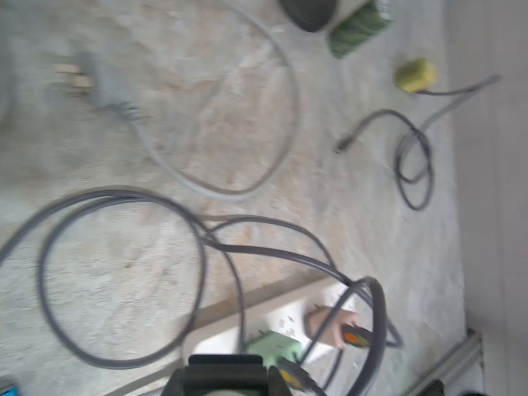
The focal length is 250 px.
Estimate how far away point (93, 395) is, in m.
0.213
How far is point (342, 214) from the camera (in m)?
0.361
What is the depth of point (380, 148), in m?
0.405
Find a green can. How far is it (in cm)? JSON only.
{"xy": [370, 18], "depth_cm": 30.4}
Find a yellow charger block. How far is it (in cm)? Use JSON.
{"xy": [413, 76], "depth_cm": 41.0}
